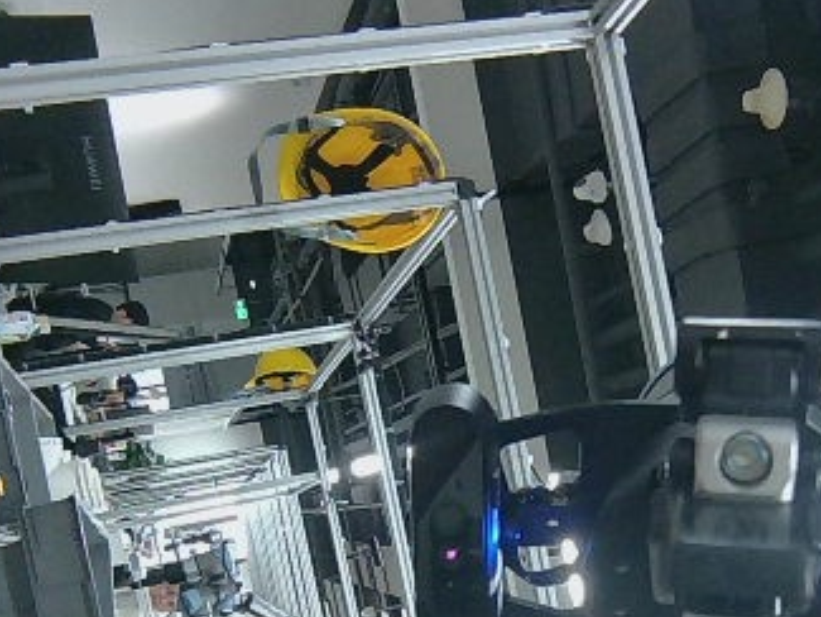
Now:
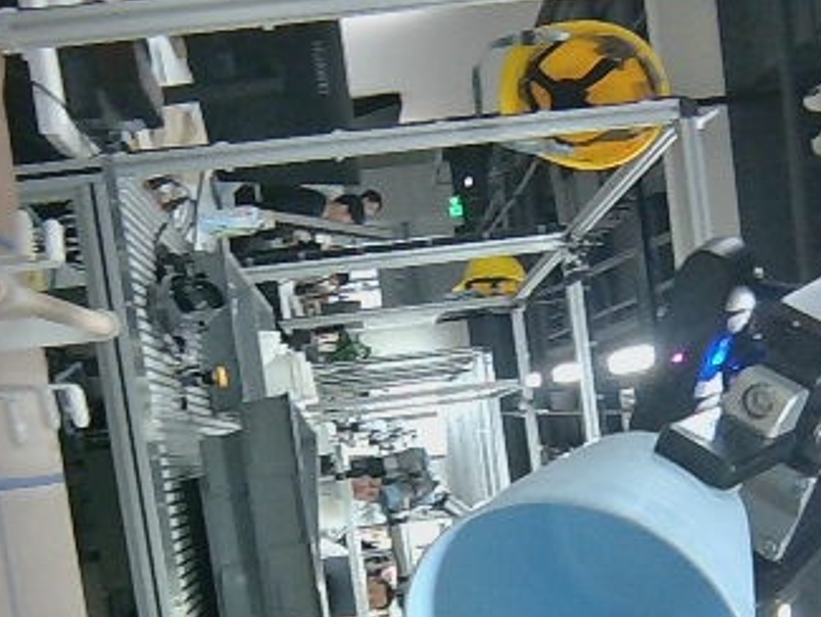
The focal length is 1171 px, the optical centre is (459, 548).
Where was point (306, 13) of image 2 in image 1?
[70, 93]
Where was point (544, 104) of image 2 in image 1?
[324, 191]
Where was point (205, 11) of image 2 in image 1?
out of view
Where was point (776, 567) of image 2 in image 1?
moved
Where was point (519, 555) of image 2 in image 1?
moved
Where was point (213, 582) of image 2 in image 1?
out of view
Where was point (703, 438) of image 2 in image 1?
moved
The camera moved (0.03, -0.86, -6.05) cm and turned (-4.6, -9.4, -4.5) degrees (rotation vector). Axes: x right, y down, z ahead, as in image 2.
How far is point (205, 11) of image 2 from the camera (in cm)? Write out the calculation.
Match in image 1: out of view, so can't triangulate
Estimated depth ≈ 125.4 cm
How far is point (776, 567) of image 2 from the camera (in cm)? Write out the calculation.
Match in image 1: it moved, so can't triangulate
Estimated depth ≈ 39.2 cm
